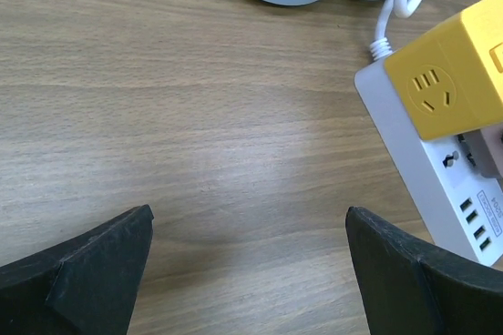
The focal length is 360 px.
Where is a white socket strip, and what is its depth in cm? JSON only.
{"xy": [467, 217], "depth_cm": 24.0}
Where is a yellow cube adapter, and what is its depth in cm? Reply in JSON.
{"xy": [476, 71], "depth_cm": 17.0}
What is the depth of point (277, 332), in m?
0.21
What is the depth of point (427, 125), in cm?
21.4
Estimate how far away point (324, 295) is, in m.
0.22
